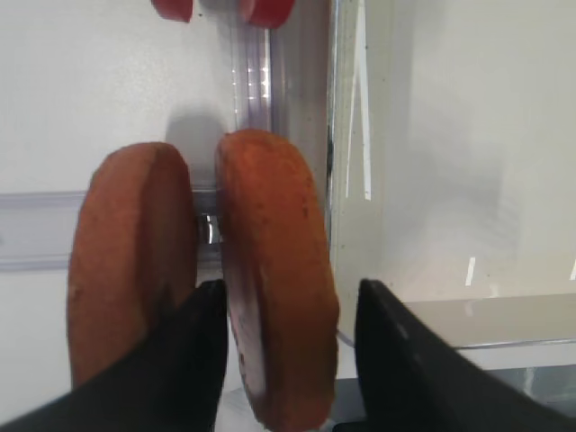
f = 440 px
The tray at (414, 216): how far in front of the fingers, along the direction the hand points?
That'd be 79 millimeters.

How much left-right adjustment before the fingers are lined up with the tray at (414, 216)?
56 millimeters right or so.

